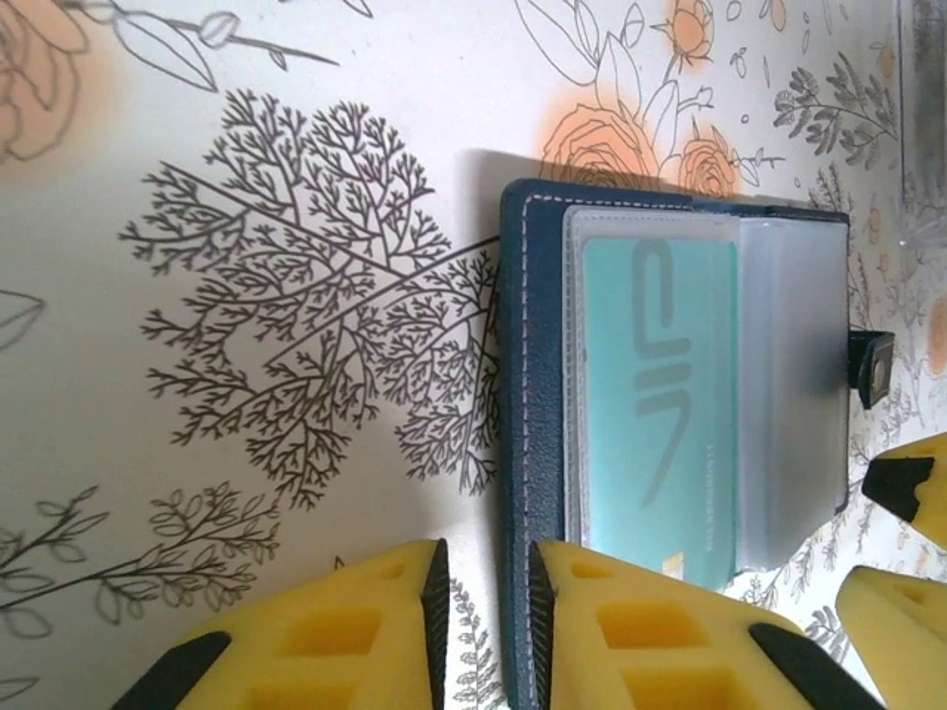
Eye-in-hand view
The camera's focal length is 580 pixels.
Q: Would the hand remain short of the teal card following a 0.88 inches forward move along its axis? Yes or no?
A: Yes
Q: Relative to the claw's center line in the wrist camera, how far up or down is the leaf at (142, 33) (inches)? Roughly is fine.
A: 3 inches up
Q: Does the hand's line of travel pass the teal card at a distance of 0.7 inches or less? Yes or no?
A: No
